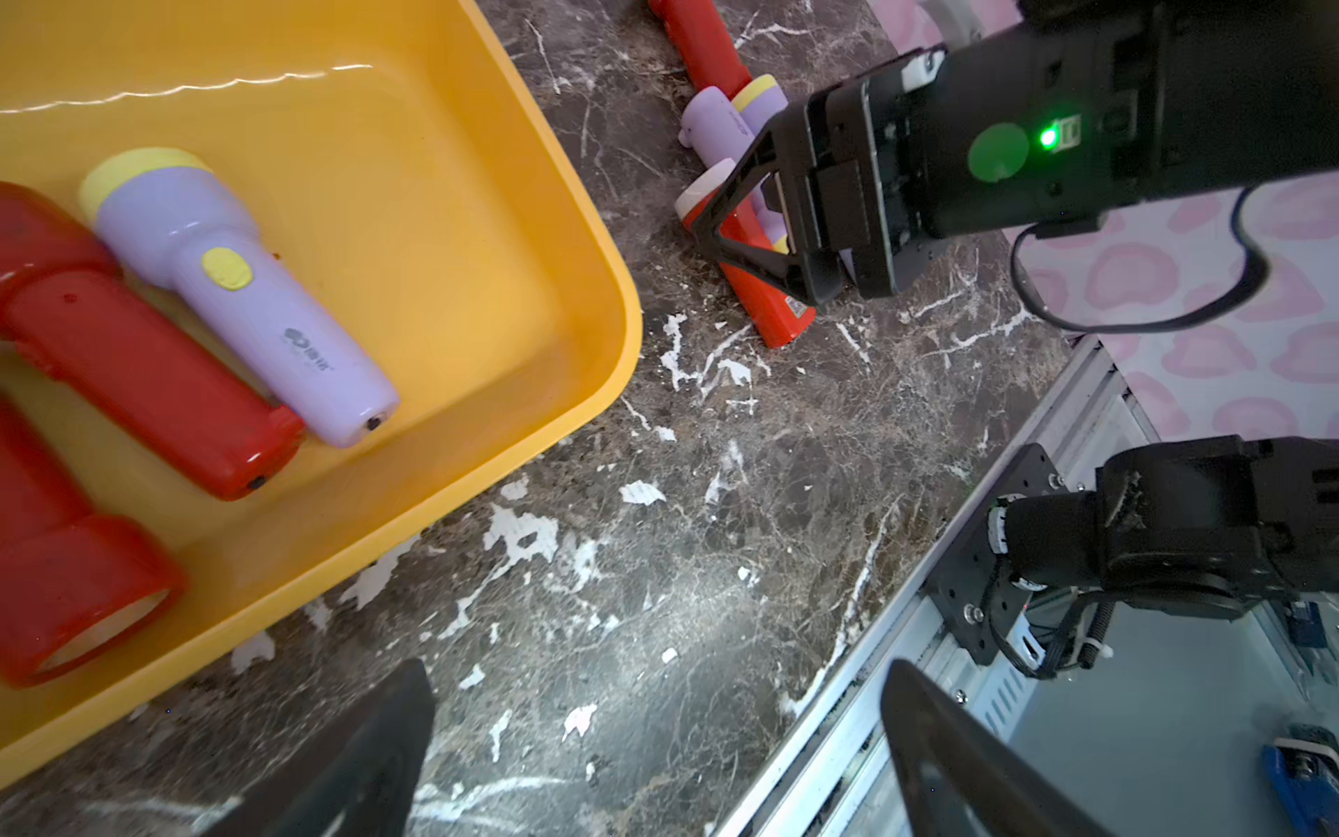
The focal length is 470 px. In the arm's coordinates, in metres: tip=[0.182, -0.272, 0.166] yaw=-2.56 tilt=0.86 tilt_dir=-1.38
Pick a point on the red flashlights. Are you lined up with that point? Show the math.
Red flashlights: at (144, 363)
Where the gripper would land, going straight down: (530, 619)
Gap right in the picture ≈ -0.148 m
Gap up in the picture ≈ 0.088 m
Picture right, in the arm's axes = (cos(yaw), sin(yaw)) = (cos(-2.56), sin(-2.56)) = (-0.836, -0.549)
Picture up, in the arm's axes = (-sin(yaw), cos(yaw)) = (0.549, -0.836)
Move = gap right · picture right + gap up · picture up = -0.148 · (-0.836, -0.549) + 0.088 · (0.549, -0.836) = (0.172, 0.008) m
Target = tip + move = (0.182, -0.272) + (0.172, 0.008) = (0.354, -0.264) m
Length of the move = √(0.172² + 0.008²) = 0.172 m
Lined up (within 0.02 m)? 0.172 ≥ 0.02, so no
